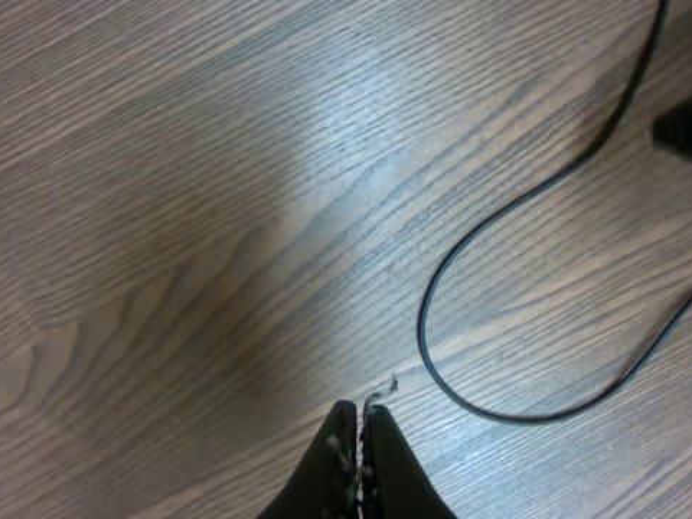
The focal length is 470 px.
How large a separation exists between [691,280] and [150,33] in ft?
1.211

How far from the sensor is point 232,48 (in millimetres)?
260

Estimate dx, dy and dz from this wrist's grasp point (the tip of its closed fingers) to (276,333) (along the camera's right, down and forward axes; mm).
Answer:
(-46, 12, 194)

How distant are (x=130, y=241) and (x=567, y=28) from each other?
0.934ft

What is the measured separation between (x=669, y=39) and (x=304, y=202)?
244 mm

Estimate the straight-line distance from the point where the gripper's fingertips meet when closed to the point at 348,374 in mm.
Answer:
206

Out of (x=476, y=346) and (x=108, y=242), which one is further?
(x=476, y=346)

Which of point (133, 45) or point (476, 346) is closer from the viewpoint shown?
point (133, 45)

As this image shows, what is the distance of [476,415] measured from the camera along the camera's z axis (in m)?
0.310

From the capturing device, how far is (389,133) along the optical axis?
0.274 meters

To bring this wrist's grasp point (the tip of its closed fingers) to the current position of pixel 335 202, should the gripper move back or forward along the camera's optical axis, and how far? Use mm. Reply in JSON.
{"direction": "forward", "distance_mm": 183}

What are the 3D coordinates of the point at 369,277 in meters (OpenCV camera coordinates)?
(0.015, 0.011, 0.288)

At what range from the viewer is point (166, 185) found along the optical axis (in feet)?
0.886

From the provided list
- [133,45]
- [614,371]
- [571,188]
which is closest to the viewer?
[133,45]

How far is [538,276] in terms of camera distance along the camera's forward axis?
0.296m

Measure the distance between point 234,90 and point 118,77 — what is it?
61mm

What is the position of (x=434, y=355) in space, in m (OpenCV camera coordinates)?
(0.057, 0.062, 0.300)

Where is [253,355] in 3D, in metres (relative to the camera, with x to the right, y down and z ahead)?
(-0.057, 0.059, 0.290)

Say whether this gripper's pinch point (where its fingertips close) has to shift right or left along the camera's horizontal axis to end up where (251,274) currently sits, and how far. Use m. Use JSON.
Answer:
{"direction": "left", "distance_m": 0.059}

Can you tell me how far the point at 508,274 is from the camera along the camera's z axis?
0.294 m

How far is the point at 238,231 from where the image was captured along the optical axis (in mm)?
277

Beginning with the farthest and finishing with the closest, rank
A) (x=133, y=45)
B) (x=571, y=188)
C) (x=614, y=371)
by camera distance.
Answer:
(x=614, y=371) → (x=571, y=188) → (x=133, y=45)

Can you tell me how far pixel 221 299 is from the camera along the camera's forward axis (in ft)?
0.929

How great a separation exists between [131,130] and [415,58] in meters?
0.165

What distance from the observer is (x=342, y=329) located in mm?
292

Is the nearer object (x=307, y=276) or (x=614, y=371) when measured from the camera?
(x=307, y=276)

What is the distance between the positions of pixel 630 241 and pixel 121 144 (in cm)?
31.6
